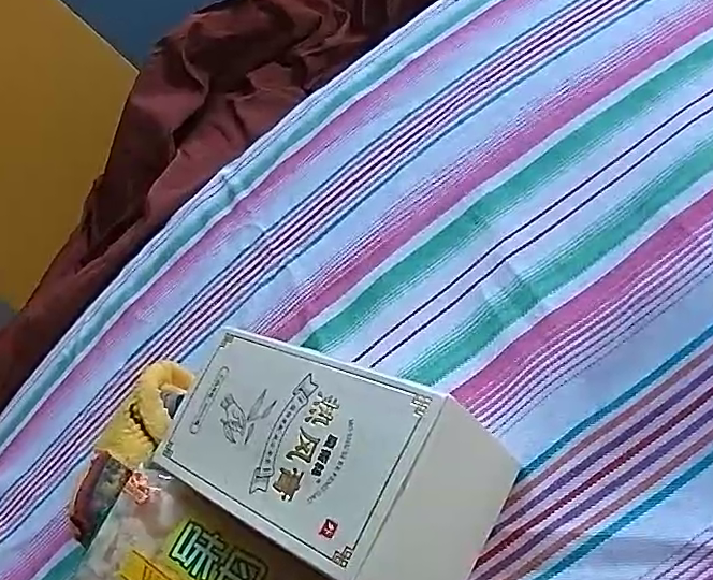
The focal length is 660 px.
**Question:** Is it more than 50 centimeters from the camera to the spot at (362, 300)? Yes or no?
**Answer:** no

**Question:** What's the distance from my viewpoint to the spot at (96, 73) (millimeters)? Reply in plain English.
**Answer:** In camera coordinates, the spot at (96, 73) has a depth of 795 millimeters.

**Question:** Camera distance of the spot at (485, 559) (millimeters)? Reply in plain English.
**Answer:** The spot at (485, 559) has a depth from the camera of 175 millimeters.

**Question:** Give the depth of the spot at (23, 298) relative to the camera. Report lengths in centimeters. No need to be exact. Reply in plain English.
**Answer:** The estimated depth of the spot at (23, 298) from the camera is 91 centimeters.

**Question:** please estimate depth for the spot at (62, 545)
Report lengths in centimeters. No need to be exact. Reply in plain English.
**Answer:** The depth of the spot at (62, 545) is 30 centimeters.

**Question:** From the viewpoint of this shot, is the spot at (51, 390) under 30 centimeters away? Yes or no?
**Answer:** no

